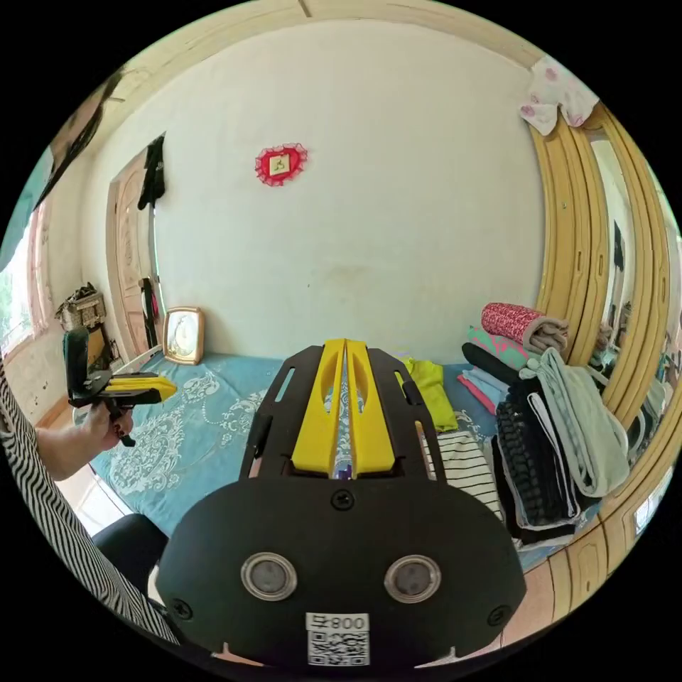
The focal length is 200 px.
Estimate the distance between the camera and the spot at pixel <192, 253>. [cm]
Answer: 115.9 centimeters
Report the depth value at the spot at pixel <412, 308>. [cm]
Answer: 119.9 centimeters
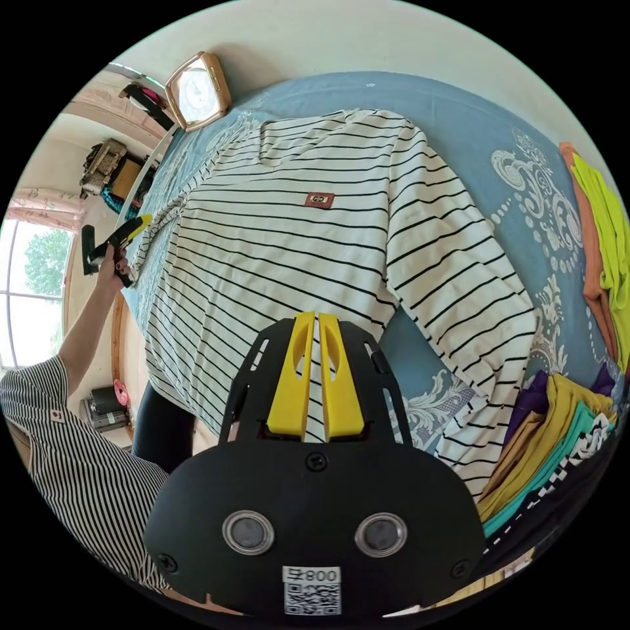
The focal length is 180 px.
Estimate the distance between the camera and the spot at pixel <298, 247>. [cm]
Answer: 28.9 centimeters
Report the depth value at the spot at pixel <362, 253>. [cm]
Answer: 24.7 centimeters
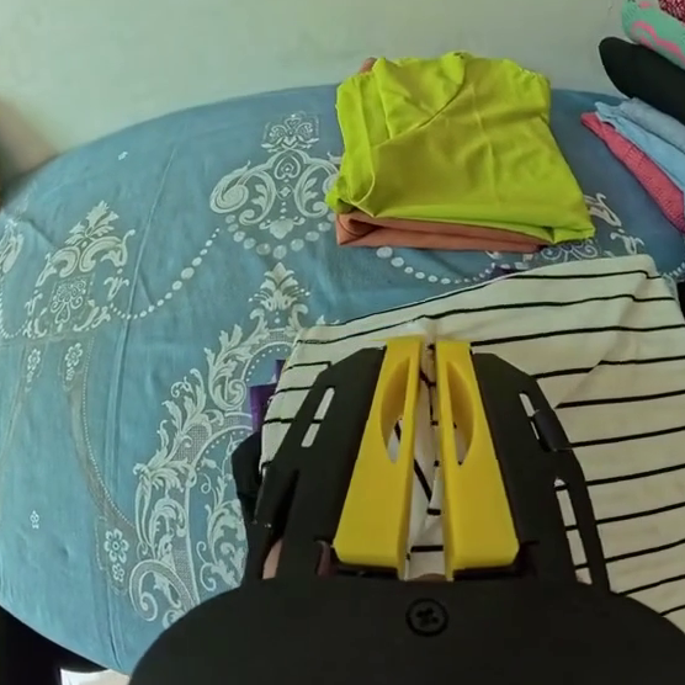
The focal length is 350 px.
Estimate the distance between the camera and the spot at pixel <371, 217>. [cm]
Answer: 43.8 centimeters
Report the depth value at the spot at pixel <515, 132>. [cm]
Answer: 49.3 centimeters
